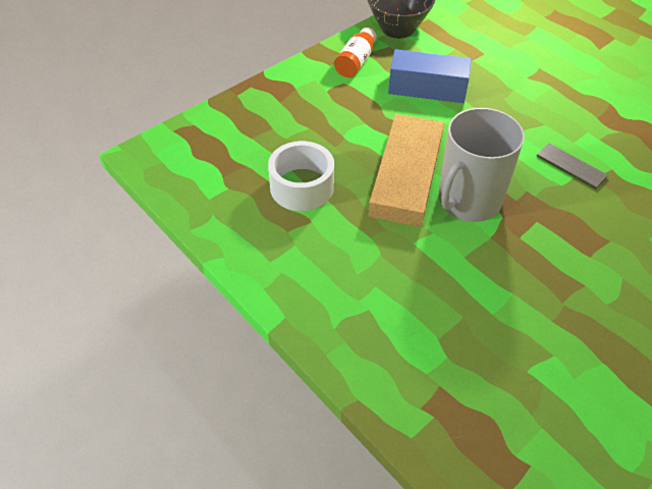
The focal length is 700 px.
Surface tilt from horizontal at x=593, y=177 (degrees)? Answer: 1°.
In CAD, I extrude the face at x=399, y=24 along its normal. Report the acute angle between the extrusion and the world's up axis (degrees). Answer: 65°.
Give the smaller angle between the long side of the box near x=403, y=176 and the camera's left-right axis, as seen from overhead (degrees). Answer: 76°.
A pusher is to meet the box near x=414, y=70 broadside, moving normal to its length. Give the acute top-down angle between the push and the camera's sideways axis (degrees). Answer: 79°.
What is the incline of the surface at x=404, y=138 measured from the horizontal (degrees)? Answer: 0°.
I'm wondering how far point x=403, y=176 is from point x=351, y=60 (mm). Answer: 270 mm.
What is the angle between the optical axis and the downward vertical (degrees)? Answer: 39°.
